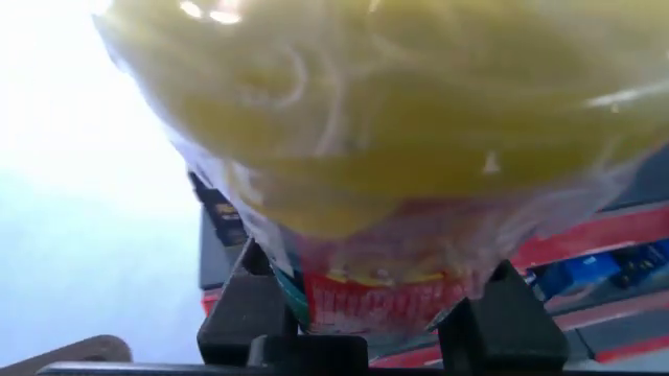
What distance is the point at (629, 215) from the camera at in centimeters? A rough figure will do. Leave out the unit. 34
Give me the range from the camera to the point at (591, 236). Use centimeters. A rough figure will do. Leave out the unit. 35
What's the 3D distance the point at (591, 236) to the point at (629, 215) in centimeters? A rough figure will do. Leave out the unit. 4
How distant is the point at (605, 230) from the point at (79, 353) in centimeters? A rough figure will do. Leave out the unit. 54
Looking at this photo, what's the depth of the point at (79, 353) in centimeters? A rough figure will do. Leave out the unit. 33
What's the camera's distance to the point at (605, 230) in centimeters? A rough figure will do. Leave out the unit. 35
